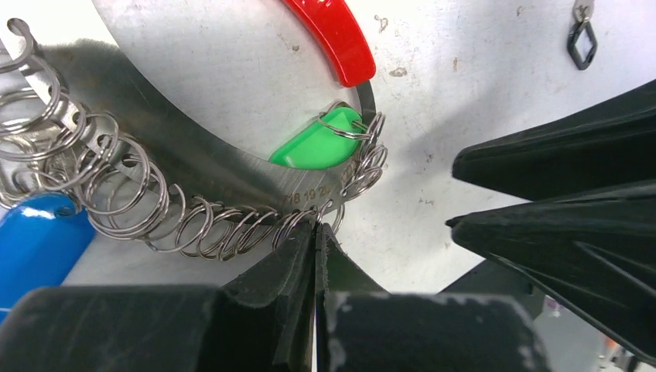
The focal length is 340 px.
In standard image coordinates, is the x value of the coil seen at column 69, row 170 less than half the image width?
Options: yes | no
yes
Splitting the picture with one vertical line so the coil seen at column 69, row 170 and the green key seen at column 317, row 150 land on different sides, which side gets the green key seen at column 317, row 150: left or right?
Options: right | left
right
